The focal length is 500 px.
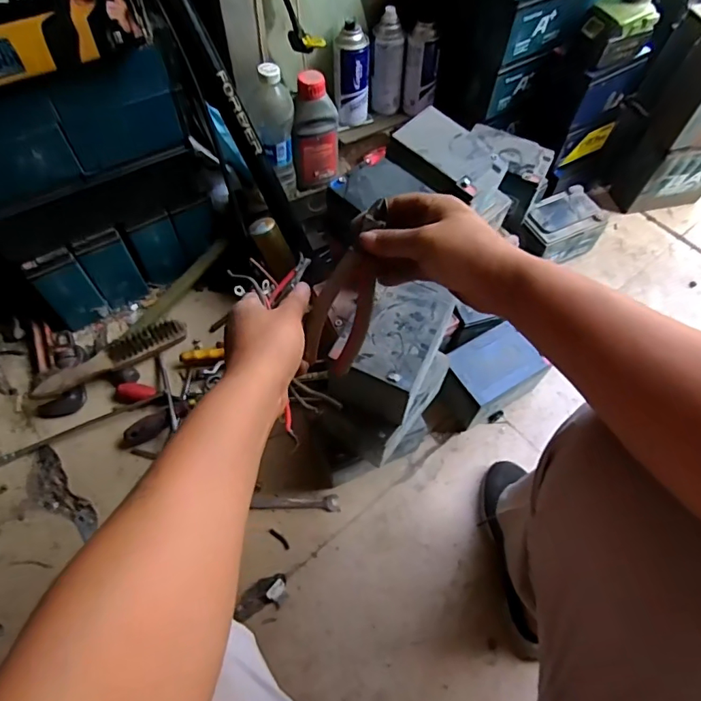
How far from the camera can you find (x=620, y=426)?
295 mm

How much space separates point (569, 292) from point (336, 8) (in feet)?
2.371

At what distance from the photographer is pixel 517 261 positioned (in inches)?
13.10

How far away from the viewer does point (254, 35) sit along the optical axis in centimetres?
73.6

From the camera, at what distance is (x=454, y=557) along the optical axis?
2.317 ft

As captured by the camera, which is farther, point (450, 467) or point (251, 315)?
point (450, 467)

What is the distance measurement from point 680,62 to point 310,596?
3.429 ft

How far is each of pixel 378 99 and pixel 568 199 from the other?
40.6 centimetres

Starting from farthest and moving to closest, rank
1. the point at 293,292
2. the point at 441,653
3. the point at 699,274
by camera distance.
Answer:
the point at 699,274 → the point at 441,653 → the point at 293,292

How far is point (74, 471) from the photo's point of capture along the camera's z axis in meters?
0.762

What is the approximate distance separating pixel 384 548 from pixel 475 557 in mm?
128

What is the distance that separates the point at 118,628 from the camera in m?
0.203

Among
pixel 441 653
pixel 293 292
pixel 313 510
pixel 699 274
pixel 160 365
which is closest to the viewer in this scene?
pixel 293 292

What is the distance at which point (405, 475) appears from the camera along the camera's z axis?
2.515 ft

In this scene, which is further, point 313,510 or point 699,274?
point 699,274

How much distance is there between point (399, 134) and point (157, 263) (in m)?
0.474

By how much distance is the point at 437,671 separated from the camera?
2.066 ft

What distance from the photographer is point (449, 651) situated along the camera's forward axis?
644mm

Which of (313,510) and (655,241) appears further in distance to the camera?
(655,241)

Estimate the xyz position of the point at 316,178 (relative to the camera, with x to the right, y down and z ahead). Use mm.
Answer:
(-60, -304, 880)

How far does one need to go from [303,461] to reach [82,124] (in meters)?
0.555

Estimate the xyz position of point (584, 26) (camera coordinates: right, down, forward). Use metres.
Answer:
(0.372, -0.515, 0.791)

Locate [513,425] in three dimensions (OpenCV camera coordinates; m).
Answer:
(0.266, 0.123, 0.812)
